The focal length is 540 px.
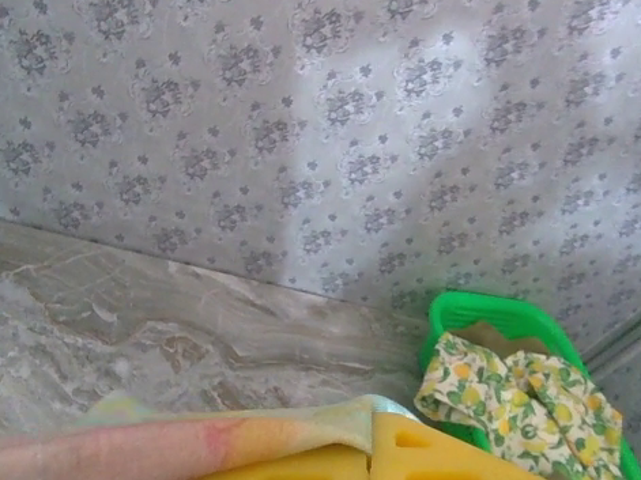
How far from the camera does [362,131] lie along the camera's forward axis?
592mm

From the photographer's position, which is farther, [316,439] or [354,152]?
[354,152]

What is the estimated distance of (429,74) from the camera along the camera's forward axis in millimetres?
546

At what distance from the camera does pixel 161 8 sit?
19.27 inches

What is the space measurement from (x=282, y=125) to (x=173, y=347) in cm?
28.2

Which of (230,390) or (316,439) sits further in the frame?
(230,390)

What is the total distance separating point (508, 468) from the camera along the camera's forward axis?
0.225 feet

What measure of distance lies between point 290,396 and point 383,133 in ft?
1.081

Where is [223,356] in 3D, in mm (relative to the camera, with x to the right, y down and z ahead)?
(-114, 140, 646)

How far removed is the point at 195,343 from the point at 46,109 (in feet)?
0.972

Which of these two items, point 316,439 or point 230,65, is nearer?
point 316,439

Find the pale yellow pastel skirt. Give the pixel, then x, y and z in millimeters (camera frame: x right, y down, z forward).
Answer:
(191, 454), at (-17, 29, 73)

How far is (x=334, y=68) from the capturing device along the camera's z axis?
1.762ft

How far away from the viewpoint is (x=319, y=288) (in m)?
0.776

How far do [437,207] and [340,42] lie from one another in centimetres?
25.4

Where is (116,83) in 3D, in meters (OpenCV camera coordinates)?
(-0.199, -0.153, 0.537)

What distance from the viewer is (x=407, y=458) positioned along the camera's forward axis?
72 millimetres

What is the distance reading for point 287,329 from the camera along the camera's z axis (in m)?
0.715
